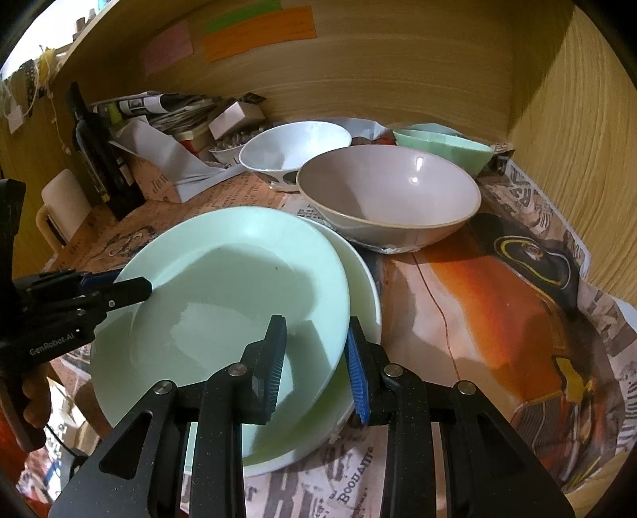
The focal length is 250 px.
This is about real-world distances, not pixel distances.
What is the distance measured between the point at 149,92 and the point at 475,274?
0.493 metres

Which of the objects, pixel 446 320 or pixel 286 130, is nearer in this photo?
pixel 446 320

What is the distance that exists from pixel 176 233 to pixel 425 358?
208mm

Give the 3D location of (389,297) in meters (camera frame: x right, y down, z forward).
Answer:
(0.058, 0.024, 0.167)

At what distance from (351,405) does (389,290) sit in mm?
96

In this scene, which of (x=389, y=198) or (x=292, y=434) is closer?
(x=292, y=434)

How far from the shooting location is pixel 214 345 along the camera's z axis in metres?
0.139

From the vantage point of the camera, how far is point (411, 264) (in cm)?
18.6

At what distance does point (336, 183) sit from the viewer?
9.47 inches

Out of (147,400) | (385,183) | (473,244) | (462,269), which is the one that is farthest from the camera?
(385,183)

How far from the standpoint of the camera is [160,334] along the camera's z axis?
14.9 centimetres

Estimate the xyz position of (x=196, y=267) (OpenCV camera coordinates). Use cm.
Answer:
(-8.6, 0.3, 17.7)

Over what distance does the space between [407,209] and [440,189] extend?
0.041 metres

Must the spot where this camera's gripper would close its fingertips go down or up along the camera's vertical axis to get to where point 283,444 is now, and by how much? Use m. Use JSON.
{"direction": "down", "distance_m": 0.040}

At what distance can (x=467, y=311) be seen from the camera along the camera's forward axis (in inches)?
5.55

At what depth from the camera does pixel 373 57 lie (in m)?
0.267

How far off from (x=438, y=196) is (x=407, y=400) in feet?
0.674

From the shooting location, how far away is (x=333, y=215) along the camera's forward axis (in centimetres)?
15.5

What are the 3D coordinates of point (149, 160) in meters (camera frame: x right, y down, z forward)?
(-0.261, -0.168, 0.317)

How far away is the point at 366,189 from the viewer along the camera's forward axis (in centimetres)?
25.3

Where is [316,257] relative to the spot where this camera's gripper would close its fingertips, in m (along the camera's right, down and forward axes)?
(0.003, -0.040, 0.014)

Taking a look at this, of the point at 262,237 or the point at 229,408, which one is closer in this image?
the point at 229,408

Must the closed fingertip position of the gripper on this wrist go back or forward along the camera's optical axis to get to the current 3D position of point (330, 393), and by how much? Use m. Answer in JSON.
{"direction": "back", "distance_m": 0.026}

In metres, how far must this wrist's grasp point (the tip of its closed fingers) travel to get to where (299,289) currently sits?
0.026

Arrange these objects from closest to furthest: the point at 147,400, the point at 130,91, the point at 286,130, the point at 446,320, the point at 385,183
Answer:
the point at 147,400 < the point at 446,320 < the point at 385,183 < the point at 286,130 < the point at 130,91

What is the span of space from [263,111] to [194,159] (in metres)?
0.153

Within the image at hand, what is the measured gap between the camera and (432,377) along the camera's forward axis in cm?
11.8
